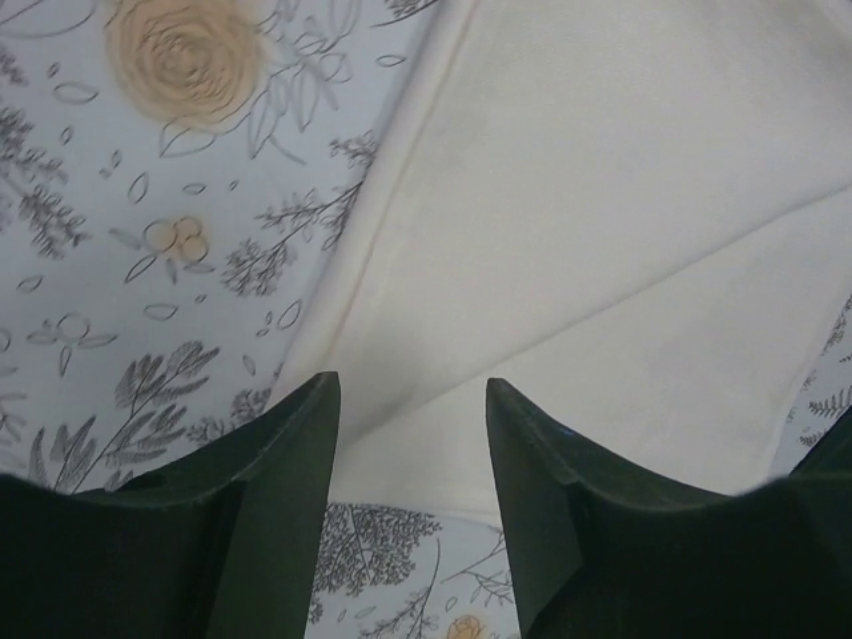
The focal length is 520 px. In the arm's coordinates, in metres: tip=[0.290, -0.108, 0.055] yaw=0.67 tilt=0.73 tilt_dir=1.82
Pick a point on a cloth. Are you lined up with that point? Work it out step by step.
Cloth: at (605, 218)
Spot straight below the gripper: (374, 351)
Offset right in the picture ≈ 0.094 m
Offset up in the picture ≈ 0.045 m
Picture right, in the arm's axes = (cos(yaw), sin(yaw)) = (cos(0.67), sin(0.67)) = (0.784, 0.621)
Picture up, in the arm's axes = (-sin(yaw), cos(yaw)) = (-0.621, 0.784)
Move = offset right · picture right + offset up · picture up = 0.094 · (0.784, 0.621) + 0.045 · (-0.621, 0.784) = (0.046, 0.094) m
Target = tip + move = (0.290, -0.108) + (0.046, 0.094) = (0.336, -0.014) m
Distance to move = √(0.046² + 0.094²) = 0.105 m
Lined up (within 0.02 m)? 0.105 ≥ 0.02, so no
